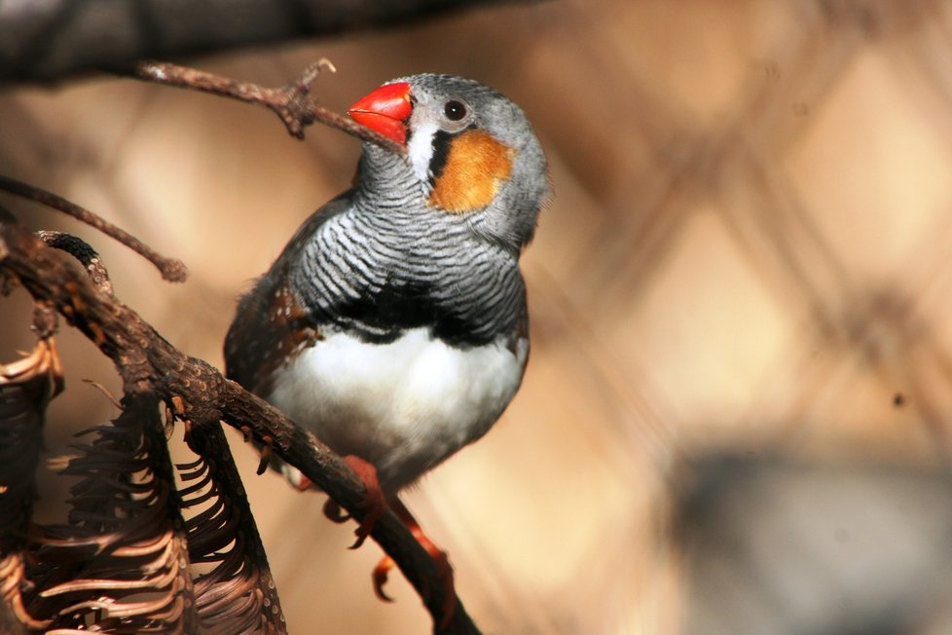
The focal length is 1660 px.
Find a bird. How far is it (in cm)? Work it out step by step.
Pixel: (403, 291)
Endpoints: (333, 517), (473, 81)
Apparent span = sqrt((473 - 333)**2 + (517 - 81)**2) = 458 px
True span ~ 6.6 cm
Depth = focal length * true span / apparent span = 1660 * 6.6 / 458 = 23.9 cm
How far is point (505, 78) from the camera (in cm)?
32.1
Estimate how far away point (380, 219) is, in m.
0.237
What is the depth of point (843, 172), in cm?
33.8
